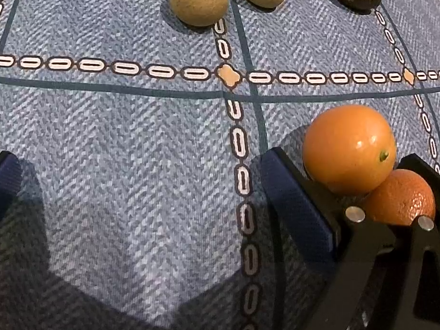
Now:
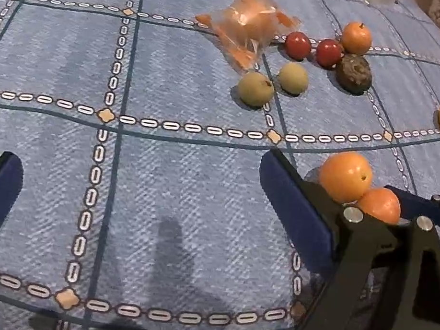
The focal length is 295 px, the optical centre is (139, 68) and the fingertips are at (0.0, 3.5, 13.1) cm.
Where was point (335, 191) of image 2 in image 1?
[334, 176]
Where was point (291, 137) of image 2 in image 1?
[259, 75]
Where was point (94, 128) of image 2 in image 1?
out of view
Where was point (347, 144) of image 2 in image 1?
[351, 87]
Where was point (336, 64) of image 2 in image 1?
out of view
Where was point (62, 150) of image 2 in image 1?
out of view
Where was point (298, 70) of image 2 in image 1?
out of view
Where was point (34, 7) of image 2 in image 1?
out of view
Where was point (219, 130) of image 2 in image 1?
[133, 67]
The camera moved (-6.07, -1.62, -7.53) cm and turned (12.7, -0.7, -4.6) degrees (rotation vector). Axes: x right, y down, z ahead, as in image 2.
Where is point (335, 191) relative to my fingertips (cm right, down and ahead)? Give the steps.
In image 1: (334, 176)
Lens distortion: too large to triangulate
Depth by eye ≈ 14.6 cm
Right of the camera ≈ 12.5 cm
Down from the camera ≈ 7.8 cm
Offset = (right, down, depth) - fingertips = (12.5, 7.8, 14.6) - (0.0, 3.5, 13.1) = (12.5, 4.3, 1.5) cm
If I closed now, would that point be between the fingertips? no
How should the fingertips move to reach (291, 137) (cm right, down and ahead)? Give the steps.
In image 1: (259, 75)
Lens distortion: too large to triangulate
Depth by eye ≈ 20.4 cm
Right of the camera ≈ 11.9 cm
Down from the camera ≈ 5.4 cm
Offset = (right, down, depth) - fingertips = (11.9, 5.4, 20.4) - (0.0, 3.5, 13.1) = (11.9, 1.9, 7.3) cm
If I closed now, would that point be between the fingertips? no
